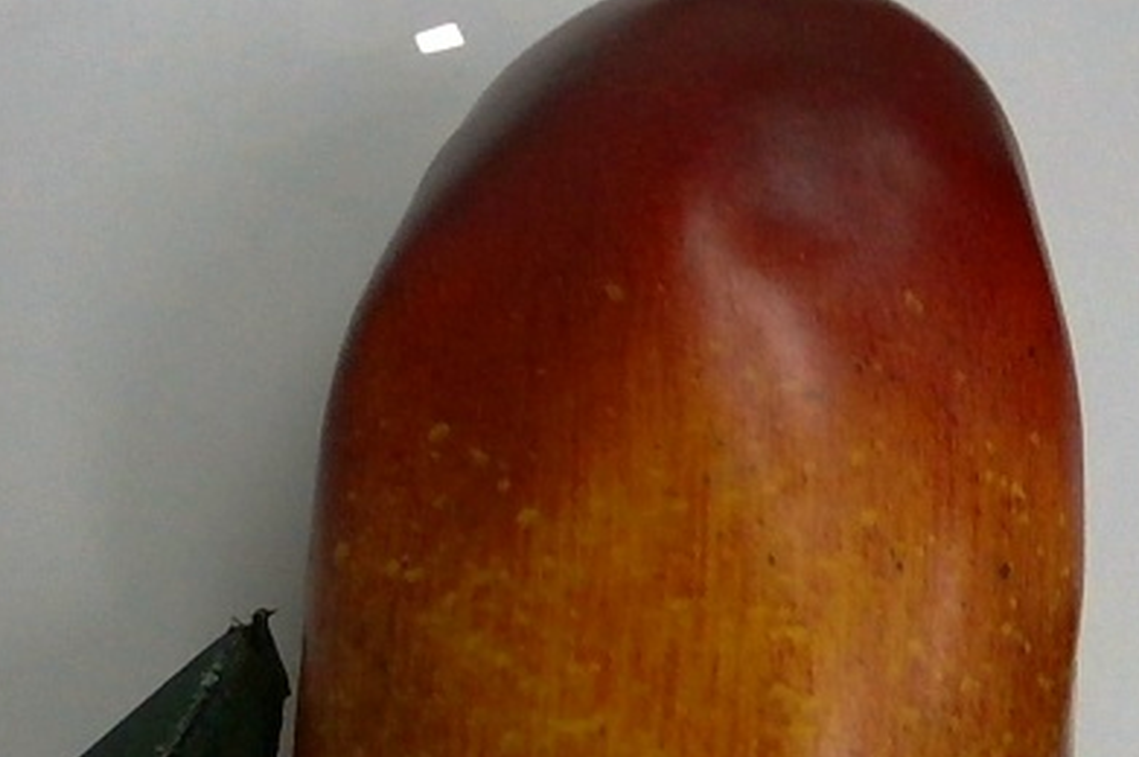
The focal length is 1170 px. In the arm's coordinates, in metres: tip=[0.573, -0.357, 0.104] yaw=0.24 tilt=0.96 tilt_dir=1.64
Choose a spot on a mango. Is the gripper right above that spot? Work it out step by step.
Mango: at (703, 577)
Going straight down, the gripper lands at: (746, 635)
Error right in the picture ≈ -0.013 m
Error up in the picture ≈ -0.002 m
Picture right, in the arm's axes = (cos(yaw), sin(yaw)) = (cos(0.24), sin(0.24)) = (0.971, 0.238)
Picture up, in the arm's axes = (-sin(yaw), cos(yaw)) = (-0.238, 0.971)
Move = error right × picture right + error up × picture up = -0.013 × (0.971, 0.238) + (-0.002) × (-0.238, 0.971) = (-0.012, -0.005) m
Goal = tip + move = (0.573, -0.357) + (-0.012, -0.005) = (0.561, -0.362) m
Length of the move = √((-0.012)² + (-0.005)²) = 0.013 m
Lined up (within 0.02 m)? 0.013 < 0.02, so yes
